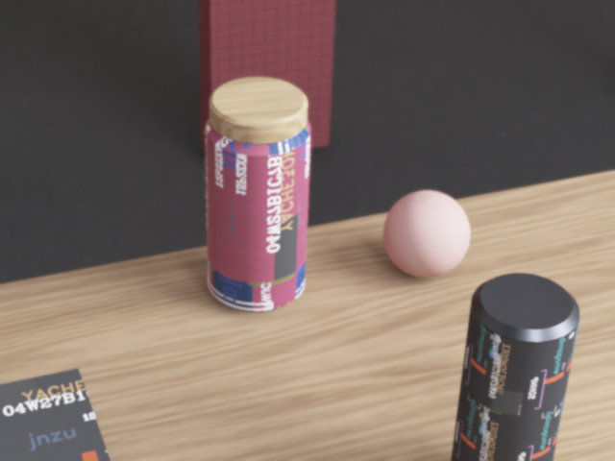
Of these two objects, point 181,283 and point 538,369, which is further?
point 181,283

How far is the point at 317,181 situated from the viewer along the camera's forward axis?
260.2 centimetres

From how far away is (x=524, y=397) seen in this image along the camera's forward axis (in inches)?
25.94

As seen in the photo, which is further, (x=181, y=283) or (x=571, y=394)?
(x=181, y=283)

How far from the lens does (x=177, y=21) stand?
314.2 cm

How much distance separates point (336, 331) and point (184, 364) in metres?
0.099

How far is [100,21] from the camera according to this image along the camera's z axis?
3.130 m

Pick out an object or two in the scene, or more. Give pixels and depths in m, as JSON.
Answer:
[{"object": "ball", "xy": [426, 233], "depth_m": 0.857}]

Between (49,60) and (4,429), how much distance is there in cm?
231.2

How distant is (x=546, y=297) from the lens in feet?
2.168

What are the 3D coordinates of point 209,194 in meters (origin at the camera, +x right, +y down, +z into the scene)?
(-0.059, -0.022, 0.821)

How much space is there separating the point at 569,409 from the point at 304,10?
1.802 m

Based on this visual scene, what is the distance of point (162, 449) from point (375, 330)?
6.48 inches

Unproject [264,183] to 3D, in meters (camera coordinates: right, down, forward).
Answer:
(-0.025, -0.027, 0.795)

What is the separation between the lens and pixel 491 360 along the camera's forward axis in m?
0.654

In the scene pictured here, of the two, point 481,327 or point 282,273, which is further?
point 282,273

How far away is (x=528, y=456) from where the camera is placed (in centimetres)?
68.4

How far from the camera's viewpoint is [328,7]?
252.7 centimetres
